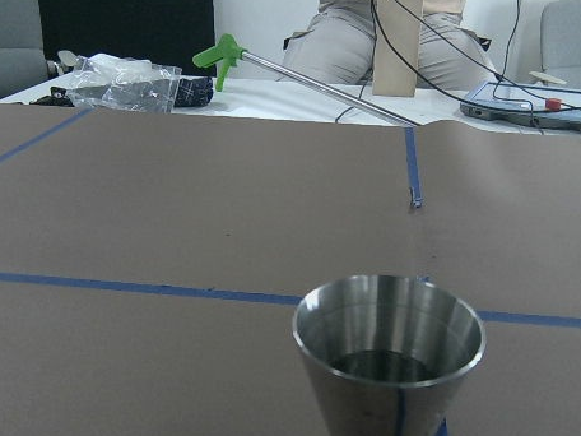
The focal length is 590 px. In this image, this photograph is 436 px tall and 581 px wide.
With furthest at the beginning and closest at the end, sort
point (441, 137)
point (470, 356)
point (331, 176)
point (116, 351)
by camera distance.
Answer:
1. point (441, 137)
2. point (331, 176)
3. point (116, 351)
4. point (470, 356)

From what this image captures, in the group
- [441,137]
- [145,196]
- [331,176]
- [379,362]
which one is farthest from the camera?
[441,137]

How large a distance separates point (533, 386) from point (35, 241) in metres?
0.350

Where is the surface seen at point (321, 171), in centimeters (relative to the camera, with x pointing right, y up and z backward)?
(3.1, 4.5, -57.8)

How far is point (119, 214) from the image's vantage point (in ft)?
1.589

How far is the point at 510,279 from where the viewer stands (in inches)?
15.39

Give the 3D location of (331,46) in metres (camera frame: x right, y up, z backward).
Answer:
(0.109, 0.446, -1.559)

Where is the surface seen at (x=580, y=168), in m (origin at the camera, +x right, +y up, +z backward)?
(0.294, 0.050, -0.587)

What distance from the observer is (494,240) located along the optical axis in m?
0.444

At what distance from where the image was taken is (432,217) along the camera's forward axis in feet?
1.576

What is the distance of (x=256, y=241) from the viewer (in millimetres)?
442

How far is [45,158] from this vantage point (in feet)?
1.977

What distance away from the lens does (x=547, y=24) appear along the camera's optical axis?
2.236 meters

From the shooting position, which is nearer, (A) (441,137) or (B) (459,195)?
(B) (459,195)

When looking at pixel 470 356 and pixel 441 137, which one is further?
pixel 441 137

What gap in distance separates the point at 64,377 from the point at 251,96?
1.031m

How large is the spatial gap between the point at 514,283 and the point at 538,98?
88.7 centimetres

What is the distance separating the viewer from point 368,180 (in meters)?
0.558

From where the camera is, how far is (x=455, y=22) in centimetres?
163.4

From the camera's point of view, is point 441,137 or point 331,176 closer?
point 331,176

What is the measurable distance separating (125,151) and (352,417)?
540 mm

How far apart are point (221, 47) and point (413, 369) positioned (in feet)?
3.947

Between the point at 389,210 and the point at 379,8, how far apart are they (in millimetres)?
855
